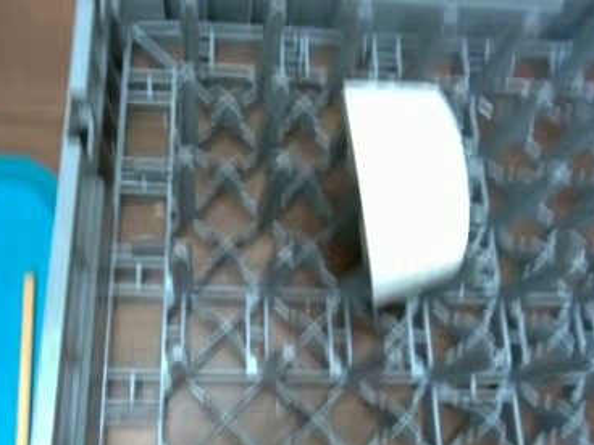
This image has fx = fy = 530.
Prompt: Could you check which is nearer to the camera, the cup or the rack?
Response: cup

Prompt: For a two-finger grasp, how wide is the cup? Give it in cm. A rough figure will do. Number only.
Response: 5

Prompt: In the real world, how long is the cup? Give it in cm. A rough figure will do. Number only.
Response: 10

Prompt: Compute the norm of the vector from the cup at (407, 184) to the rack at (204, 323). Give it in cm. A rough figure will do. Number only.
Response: 15

